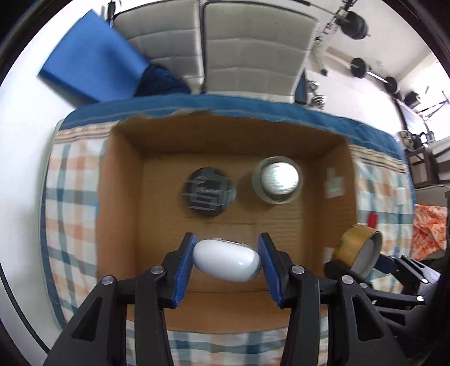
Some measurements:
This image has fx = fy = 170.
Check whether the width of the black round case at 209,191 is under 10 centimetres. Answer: yes
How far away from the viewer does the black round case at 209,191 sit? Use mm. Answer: I'd estimate 251 millimetres.
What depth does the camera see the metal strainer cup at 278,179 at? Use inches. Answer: The metal strainer cup at 278,179 sits about 9.0 inches away.
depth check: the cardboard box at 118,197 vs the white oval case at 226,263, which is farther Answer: Probably the cardboard box.
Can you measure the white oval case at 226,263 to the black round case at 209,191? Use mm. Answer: Straight line: 159 millimetres.
